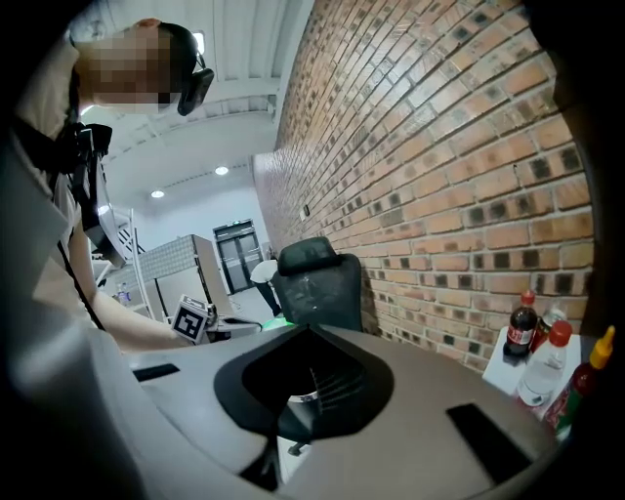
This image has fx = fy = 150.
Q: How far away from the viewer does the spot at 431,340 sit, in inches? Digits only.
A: 16.6
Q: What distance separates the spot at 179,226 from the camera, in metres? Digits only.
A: 4.801
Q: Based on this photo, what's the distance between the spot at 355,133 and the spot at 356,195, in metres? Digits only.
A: 0.274
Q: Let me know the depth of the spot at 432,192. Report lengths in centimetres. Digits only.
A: 33.2
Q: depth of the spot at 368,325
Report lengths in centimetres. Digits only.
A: 82.7
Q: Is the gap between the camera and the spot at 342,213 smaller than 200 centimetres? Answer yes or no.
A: yes
